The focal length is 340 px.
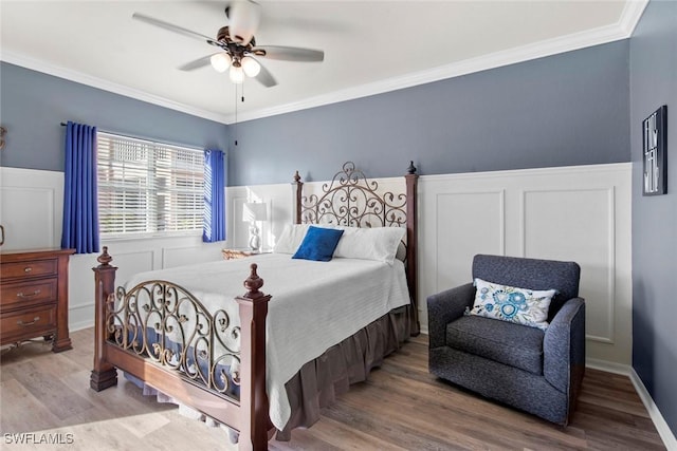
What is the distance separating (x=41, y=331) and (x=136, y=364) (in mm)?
1524

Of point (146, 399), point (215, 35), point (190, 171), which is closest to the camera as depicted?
point (146, 399)

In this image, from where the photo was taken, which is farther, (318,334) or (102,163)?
(102,163)

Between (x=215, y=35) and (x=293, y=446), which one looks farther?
(x=215, y=35)

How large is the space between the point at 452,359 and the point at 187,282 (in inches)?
72.8

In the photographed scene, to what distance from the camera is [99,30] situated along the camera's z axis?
272 cm

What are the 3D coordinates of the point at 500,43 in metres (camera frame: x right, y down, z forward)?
(1.40, -1.56, 2.95)

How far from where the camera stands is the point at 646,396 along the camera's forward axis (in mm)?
2191

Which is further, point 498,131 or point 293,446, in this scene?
point 498,131

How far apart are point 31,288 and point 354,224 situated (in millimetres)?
3069

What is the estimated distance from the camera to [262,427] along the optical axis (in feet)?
5.57

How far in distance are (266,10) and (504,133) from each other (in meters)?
2.27

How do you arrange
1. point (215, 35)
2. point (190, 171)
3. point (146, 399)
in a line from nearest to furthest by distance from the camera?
1. point (146, 399)
2. point (215, 35)
3. point (190, 171)

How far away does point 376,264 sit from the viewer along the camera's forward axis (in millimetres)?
3070

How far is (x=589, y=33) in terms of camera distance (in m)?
2.75

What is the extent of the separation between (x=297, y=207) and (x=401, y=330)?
2.03 meters

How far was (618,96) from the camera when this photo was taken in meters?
2.72

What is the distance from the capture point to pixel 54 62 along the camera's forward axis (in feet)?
10.9

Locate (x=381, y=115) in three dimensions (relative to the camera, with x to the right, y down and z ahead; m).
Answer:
(0.48, -1.23, 3.85)

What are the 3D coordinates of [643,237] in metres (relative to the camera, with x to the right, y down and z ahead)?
(2.08, 0.08, 2.34)

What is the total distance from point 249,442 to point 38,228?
3175mm

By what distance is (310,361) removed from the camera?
79.9 inches

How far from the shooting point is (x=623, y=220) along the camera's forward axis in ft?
8.78
